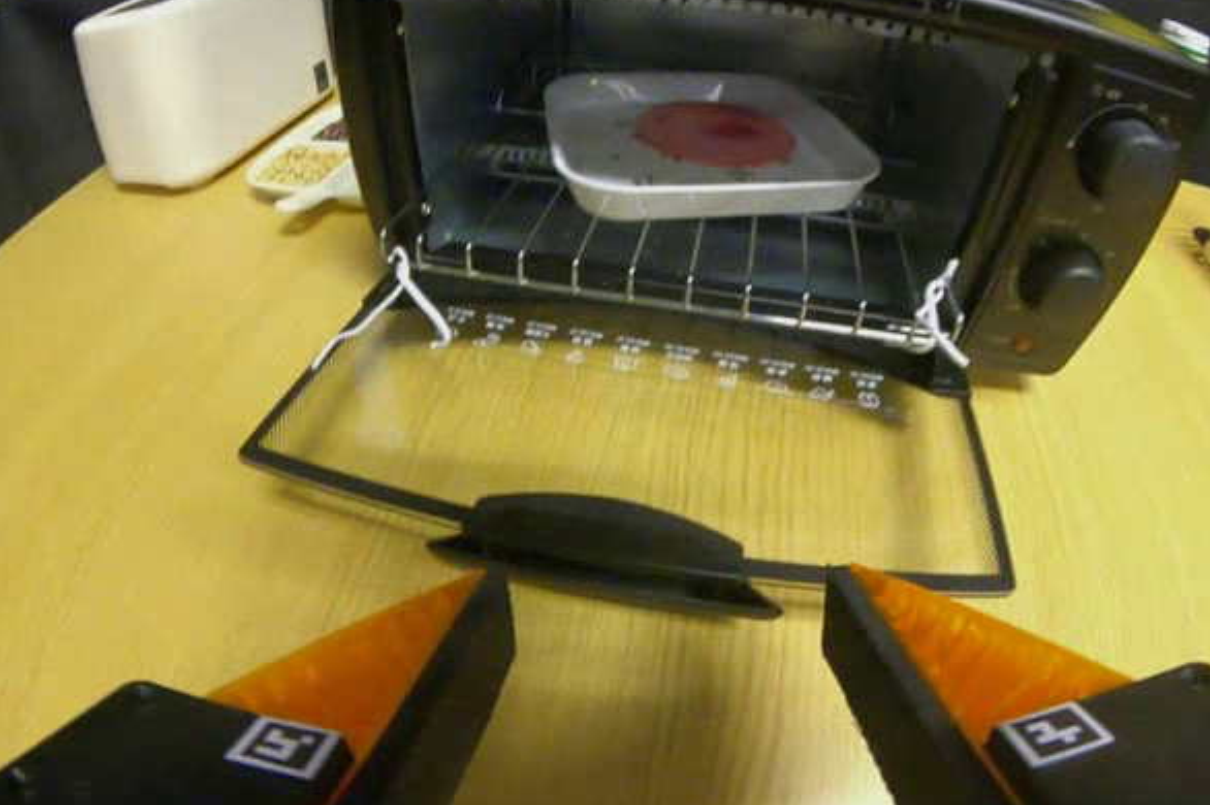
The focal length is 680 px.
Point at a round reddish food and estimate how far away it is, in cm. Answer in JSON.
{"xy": [721, 135], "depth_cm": 31.4}
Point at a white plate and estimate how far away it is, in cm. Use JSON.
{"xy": [628, 182], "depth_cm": 26.3}
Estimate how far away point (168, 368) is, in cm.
27.0
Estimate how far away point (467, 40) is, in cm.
28.9
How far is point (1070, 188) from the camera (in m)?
0.220
